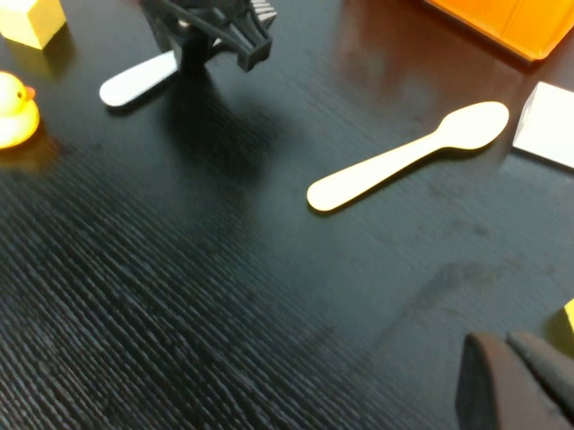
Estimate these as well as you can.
I want to know how far the point at column 354, row 63 is from the camera. A rough figure will do.

approx. 44 centimeters

i need the depth for the point at column 345, row 139
A rough figure will do.

approx. 40 centimeters

Compute the depth of the point at column 73, row 23 in camera coordinates. A rough figure will do.

approx. 43 centimeters

How far away does the point at column 473, row 202 sit from the point where this was shot? A rough figure will do.

approx. 38 centimeters

